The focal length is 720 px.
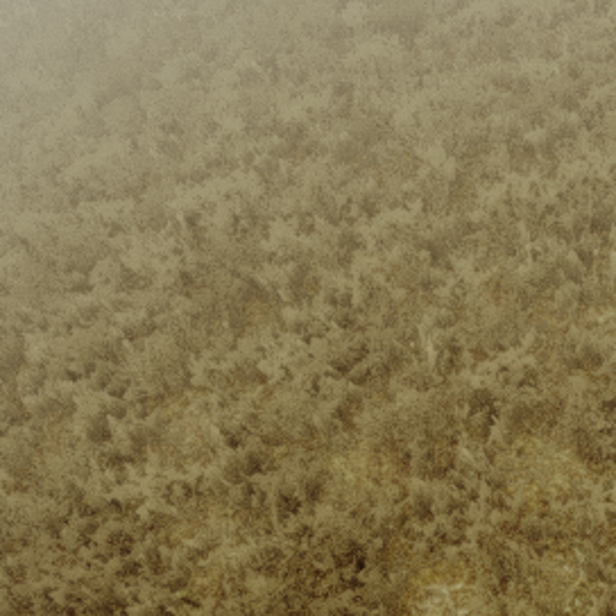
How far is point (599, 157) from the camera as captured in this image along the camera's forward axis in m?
5.63

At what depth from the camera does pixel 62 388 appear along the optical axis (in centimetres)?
655

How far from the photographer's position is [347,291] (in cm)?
583

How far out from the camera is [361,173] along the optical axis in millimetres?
7506

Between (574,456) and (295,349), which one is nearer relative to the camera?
(574,456)

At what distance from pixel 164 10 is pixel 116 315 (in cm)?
697

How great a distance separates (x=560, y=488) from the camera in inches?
186

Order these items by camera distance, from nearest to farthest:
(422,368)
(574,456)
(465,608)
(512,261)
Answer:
(465,608) < (574,456) < (422,368) < (512,261)

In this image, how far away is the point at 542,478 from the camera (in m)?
4.71

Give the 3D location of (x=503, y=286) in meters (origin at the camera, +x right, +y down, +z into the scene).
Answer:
(1.49, -0.18, 5.59)

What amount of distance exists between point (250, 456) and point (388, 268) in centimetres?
185

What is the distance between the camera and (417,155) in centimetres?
665

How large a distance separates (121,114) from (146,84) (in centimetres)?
145

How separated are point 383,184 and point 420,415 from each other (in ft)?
10.2

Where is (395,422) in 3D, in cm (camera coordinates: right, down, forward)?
(59, 77, 503)

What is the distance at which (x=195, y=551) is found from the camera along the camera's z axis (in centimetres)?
523

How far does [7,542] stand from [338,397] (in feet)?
9.59

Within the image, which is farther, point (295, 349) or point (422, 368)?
point (295, 349)

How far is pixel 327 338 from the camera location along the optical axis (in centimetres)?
624

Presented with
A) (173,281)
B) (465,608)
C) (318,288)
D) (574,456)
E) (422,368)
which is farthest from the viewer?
(173,281)

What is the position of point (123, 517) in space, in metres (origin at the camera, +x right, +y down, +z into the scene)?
(-1.46, 1.64, 5.75)

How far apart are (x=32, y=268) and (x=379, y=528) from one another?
15.5 feet

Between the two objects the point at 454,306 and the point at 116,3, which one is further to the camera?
the point at 116,3
